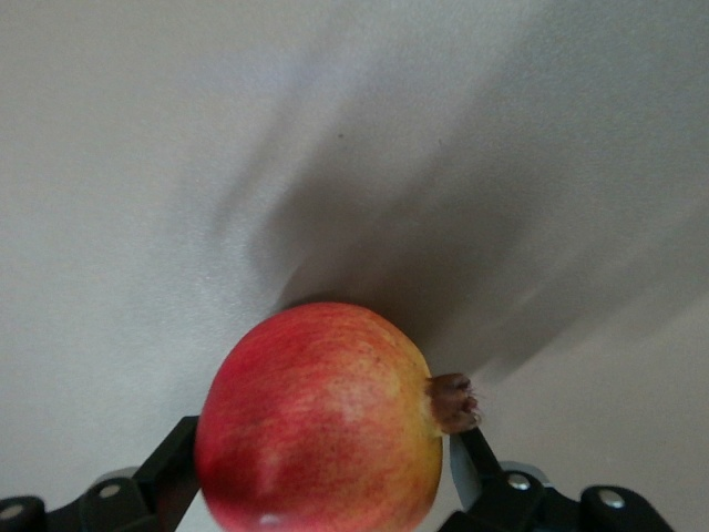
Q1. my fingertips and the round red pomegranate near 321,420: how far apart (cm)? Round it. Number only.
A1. 6

